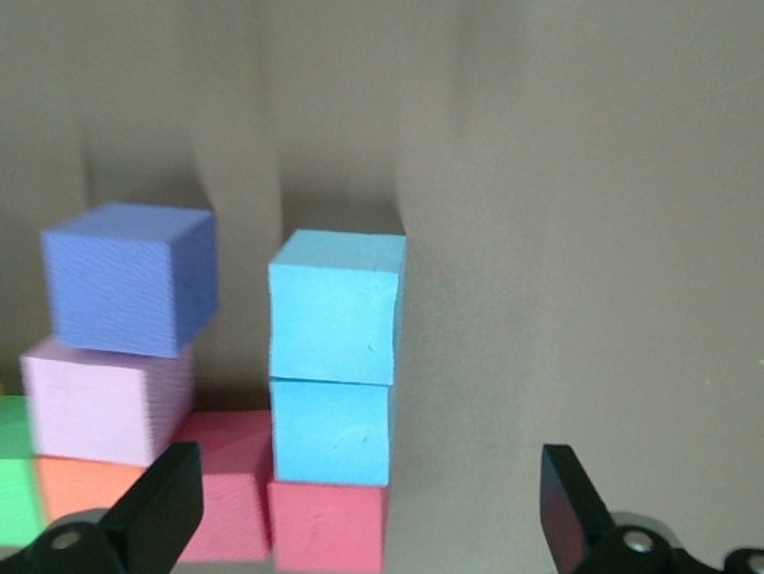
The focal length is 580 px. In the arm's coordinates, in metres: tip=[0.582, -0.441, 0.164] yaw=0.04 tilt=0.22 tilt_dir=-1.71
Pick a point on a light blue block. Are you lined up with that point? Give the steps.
Light blue block: pixel (332, 424)
Going straight down, the gripper lands at: (393, 323)
Error right in the image: about -0.032 m
Error up in the image: about -0.055 m
Image right, in the arm's axes = (cos(yaw), sin(yaw)) = (cos(0.04), sin(0.04)) = (0.999, 0.040)
Image up, in the arm's axes = (-sin(yaw), cos(yaw)) = (-0.040, 0.999)
Move = error right * image right + error up * image up = -0.032 * (0.999, 0.040) + (-0.055) * (-0.040, 0.999) = (-0.030, -0.056) m
Target = tip + move = (0.582, -0.441) + (-0.030, -0.056) = (0.552, -0.497) m
Distance to move = sqrt((-0.030)^2 + (-0.056)^2) = 0.064 m
Lined up (within 0.02 m)? 0.064 >= 0.02, so no
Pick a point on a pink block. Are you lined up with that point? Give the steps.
Pink block: pixel (113, 408)
Going straight down, the gripper lands at: (393, 323)
Error right in the image: about -0.145 m
Error up in the image: about -0.050 m
Image right, in the arm's axes = (cos(yaw), sin(yaw)) = (cos(0.04), sin(0.04)) = (0.999, 0.040)
Image up, in the arm's axes = (-sin(yaw), cos(yaw)) = (-0.040, 0.999)
Move = error right * image right + error up * image up = -0.145 * (0.999, 0.040) + (-0.050) * (-0.040, 0.999) = (-0.143, -0.056) m
Target = tip + move = (0.582, -0.441) + (-0.143, -0.056) = (0.439, -0.497) m
Distance to move = sqrt((-0.143)^2 + (-0.056)^2) = 0.154 m
Lined up (within 0.02 m)? 0.154 >= 0.02, so no
